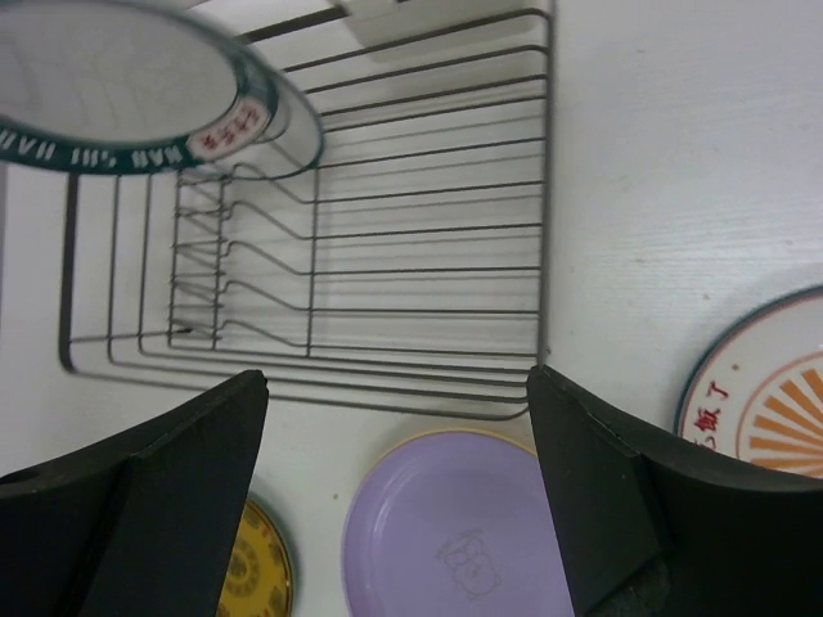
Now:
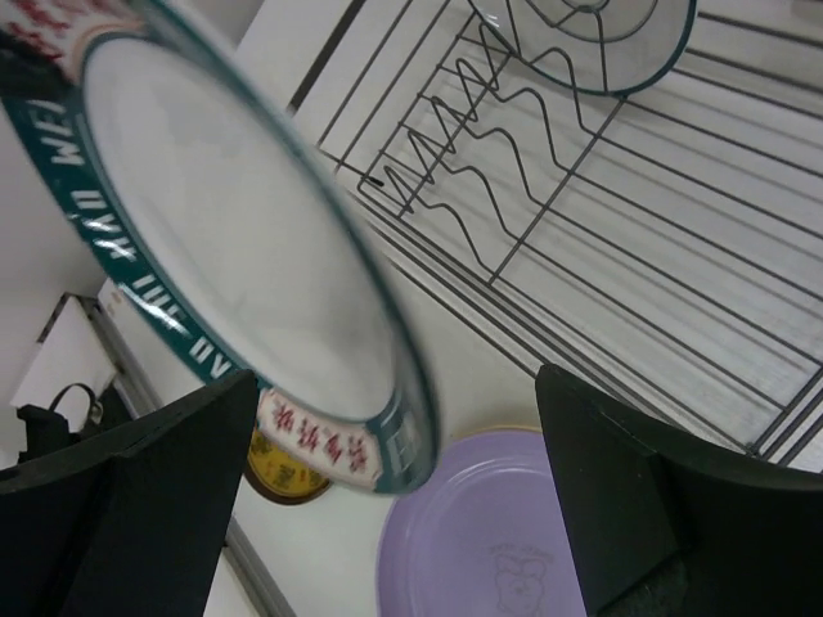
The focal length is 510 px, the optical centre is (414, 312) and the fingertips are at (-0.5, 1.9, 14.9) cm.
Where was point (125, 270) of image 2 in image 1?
out of view
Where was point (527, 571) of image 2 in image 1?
[471, 550]
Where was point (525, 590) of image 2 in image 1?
[479, 569]
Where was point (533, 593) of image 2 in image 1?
[485, 568]
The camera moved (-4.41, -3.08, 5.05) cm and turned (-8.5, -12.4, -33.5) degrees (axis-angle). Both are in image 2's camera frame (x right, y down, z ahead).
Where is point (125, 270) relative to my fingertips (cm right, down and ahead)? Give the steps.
Match in image 1: out of view, so can't triangulate
Depth ≈ 21.7 cm
Right of the camera = (x - centre x) × depth / focal length = (125 - 414) × 21.7 / 510 = -12.3 cm
Down from the camera = (y - centre y) × depth / focal length = (270 - 312) × 21.7 / 510 = -1.8 cm
From the fingertips = (right, down, depth) - fingertips = (-12.3, -1.8, 21.7) - (-0.5, 1.9, 14.9) = (-11.8, -3.7, 6.8) cm
Is that point where the fingertips would close? no
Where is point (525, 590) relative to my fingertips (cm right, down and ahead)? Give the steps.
Match in image 1: (479, 569)
Lens distortion: small
With the camera's turn undone = (479, 569) rotated by (8.5, 12.4, 33.5) degrees = (453, 512)
Parallax in y = 512 - 590 = -78 px
Pixels from centre = 512 - 312 = 200 px
Depth = (focal length × move down - pixels from centre × move ahead) / parallax = (510 × (-3.08) - 200 × 5.05) / (-78) = (-1570.8 - 1010) / (-78) = -2580.8 / (-78) = 33.1 cm
Right of the camera ≈ 7.3 cm
Down from the camera ≈ 18.3 cm
From the fingertips = (right, down, depth) - fingertips = (7.3, 18.3, 33.1) - (-0.5, 1.9, 14.9) = (7.8, 16.4, 18.2) cm
Is that point where the fingertips would close? no
